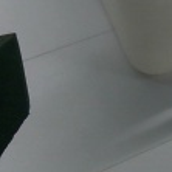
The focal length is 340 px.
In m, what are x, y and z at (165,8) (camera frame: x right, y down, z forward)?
(0.037, -0.037, 0.154)

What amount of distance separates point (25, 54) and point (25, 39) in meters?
0.014

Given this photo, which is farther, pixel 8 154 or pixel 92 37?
pixel 92 37

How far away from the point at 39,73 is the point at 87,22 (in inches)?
2.04

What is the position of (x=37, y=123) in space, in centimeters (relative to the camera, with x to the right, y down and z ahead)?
(-2.8, 2.3, 22.0)

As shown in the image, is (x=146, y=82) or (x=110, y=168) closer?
(x=110, y=168)

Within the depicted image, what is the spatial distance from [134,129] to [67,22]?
0.325 ft

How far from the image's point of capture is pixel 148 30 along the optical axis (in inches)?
6.72

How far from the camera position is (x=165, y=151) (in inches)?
7.64

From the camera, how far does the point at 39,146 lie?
21.1 cm

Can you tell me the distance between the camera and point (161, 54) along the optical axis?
19.3 centimetres

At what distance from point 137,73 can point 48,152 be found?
0.073 meters

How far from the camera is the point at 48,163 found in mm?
205

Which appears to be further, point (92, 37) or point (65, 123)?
point (92, 37)

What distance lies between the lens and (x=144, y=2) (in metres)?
0.151

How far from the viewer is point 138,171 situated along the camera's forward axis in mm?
192

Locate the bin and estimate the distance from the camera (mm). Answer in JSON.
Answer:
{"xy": [151, 20], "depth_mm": 163}

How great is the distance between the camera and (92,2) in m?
0.263
